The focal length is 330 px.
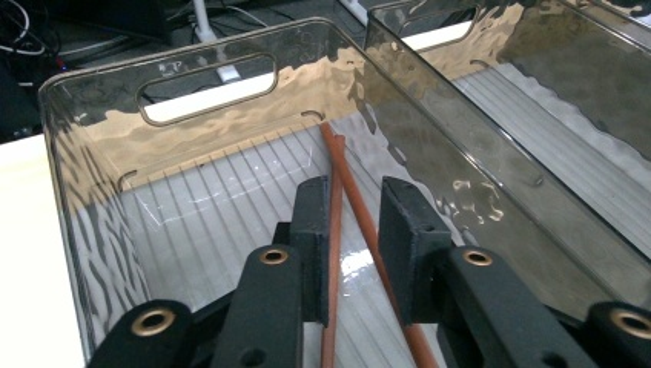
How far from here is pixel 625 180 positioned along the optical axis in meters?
0.24

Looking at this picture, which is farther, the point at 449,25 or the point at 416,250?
the point at 449,25

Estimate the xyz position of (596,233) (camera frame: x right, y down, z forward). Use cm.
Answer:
(11.0, 2.1, 13.3)

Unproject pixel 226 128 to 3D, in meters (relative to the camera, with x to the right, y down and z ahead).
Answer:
(-0.065, -0.037, 0.223)

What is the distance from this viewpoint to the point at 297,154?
23.5 cm

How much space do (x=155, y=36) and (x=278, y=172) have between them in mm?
1232

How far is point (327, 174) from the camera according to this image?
0.743 feet

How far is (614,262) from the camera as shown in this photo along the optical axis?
0.13 meters

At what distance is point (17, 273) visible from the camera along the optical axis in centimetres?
17.6

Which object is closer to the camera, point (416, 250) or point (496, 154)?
point (416, 250)

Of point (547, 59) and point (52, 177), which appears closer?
point (52, 177)

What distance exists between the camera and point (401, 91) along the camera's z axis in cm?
17.1

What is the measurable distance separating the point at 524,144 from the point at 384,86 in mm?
147

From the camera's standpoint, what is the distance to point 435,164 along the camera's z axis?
0.17 m

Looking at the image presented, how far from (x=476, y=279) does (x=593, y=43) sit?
286 millimetres

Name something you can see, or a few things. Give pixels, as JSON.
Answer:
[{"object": "chopsticks", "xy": [335, 190]}]

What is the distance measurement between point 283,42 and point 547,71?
23.5 cm

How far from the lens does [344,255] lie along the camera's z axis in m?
0.19
